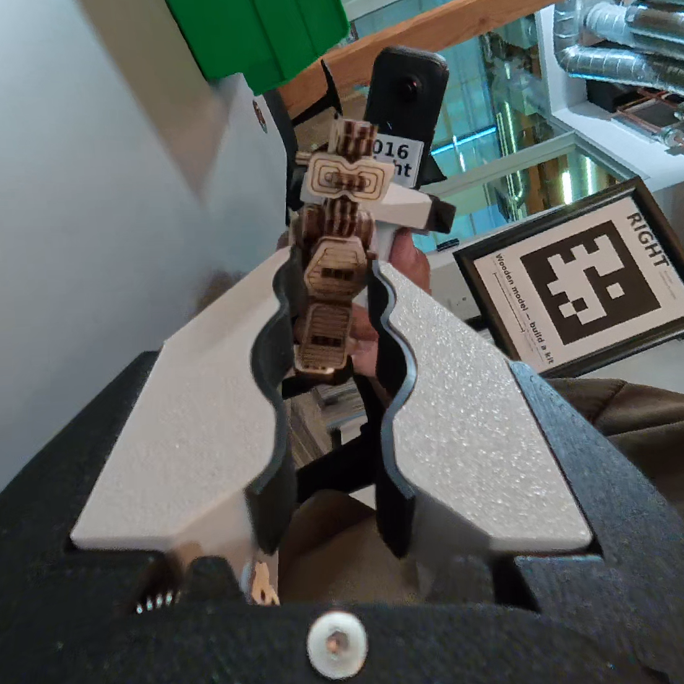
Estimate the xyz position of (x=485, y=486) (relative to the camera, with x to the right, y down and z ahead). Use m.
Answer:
(0.020, 0.020, 0.072)

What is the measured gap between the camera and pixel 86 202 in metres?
0.15

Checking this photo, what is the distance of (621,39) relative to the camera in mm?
3033

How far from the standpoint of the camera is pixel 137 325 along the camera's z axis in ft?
0.52

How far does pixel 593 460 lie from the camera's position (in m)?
0.08

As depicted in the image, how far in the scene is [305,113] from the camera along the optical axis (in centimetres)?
210.9

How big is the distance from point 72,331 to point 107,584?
86 mm

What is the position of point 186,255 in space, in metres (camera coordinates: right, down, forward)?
(-0.066, -0.038, 0.210)

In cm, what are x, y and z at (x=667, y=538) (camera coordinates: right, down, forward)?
(4.2, 2.5, 6.6)

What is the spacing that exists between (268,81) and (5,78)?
0.22 m

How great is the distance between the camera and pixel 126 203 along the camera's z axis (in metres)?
0.17

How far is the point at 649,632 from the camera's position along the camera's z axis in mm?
57

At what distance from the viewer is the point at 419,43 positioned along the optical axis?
248.4cm

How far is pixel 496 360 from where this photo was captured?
0.308 feet
